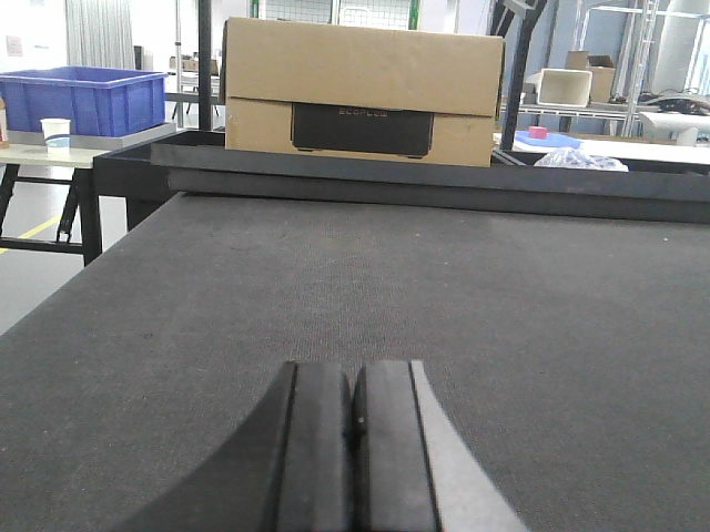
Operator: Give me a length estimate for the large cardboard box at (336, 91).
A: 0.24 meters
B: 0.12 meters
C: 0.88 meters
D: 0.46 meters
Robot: D: 0.46 meters
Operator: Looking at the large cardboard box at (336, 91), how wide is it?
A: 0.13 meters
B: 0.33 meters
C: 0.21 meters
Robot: C: 0.21 meters
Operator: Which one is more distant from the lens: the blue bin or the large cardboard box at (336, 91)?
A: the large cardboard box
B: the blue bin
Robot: B: the blue bin
